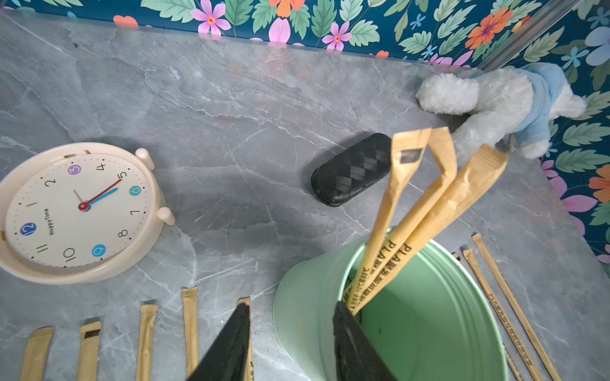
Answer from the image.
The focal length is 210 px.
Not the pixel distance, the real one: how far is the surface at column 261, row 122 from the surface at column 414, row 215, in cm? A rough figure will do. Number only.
26
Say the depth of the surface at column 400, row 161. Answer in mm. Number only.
85
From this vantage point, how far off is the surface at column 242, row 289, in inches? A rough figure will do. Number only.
9
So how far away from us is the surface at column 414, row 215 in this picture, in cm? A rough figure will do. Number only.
11
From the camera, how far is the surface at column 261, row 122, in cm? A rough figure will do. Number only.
32
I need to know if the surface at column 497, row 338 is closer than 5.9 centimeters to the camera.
no
